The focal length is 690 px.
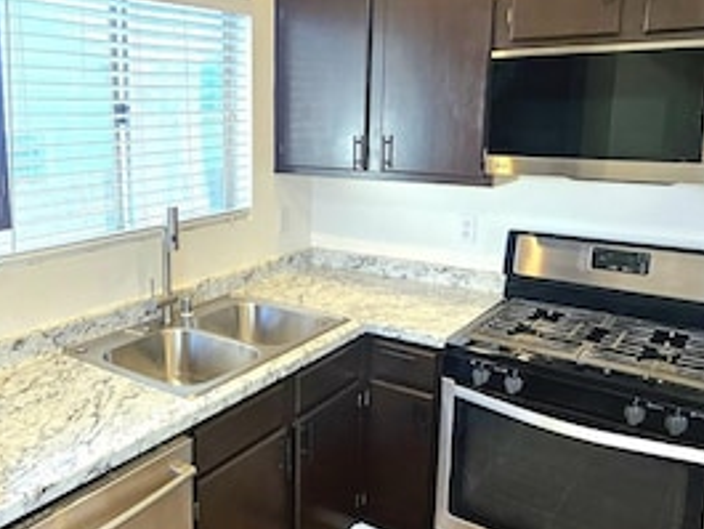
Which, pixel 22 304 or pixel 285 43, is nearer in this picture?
pixel 22 304

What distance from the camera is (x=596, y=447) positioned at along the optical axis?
221 centimetres

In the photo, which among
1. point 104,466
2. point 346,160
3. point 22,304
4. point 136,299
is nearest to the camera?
point 104,466

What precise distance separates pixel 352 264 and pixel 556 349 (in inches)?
45.8

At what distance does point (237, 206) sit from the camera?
285 centimetres

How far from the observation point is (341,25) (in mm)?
2739

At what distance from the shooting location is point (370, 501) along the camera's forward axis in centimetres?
274

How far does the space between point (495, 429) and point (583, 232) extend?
0.90 metres

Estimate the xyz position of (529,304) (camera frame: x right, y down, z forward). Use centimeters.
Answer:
(65, 15, 284)

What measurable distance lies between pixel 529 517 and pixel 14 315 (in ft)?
5.72

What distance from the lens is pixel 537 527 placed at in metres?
2.37

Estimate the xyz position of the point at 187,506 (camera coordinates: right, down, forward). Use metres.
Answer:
(-0.45, 0.63, 1.80)

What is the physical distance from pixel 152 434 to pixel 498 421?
118 cm

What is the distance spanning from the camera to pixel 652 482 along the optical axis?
7.15 ft

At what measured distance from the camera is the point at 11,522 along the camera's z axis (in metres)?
1.32

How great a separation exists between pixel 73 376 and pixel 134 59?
109 centimetres

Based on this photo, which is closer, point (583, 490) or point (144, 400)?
point (144, 400)

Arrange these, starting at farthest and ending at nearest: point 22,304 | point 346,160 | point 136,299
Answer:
point 346,160 → point 136,299 → point 22,304

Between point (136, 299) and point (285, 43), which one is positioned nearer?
point (136, 299)

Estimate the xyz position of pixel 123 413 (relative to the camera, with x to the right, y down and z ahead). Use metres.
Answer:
(-0.59, 0.37, 1.70)

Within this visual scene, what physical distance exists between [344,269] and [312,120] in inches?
29.8

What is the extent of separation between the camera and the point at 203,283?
2674mm

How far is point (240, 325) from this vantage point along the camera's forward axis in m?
2.67
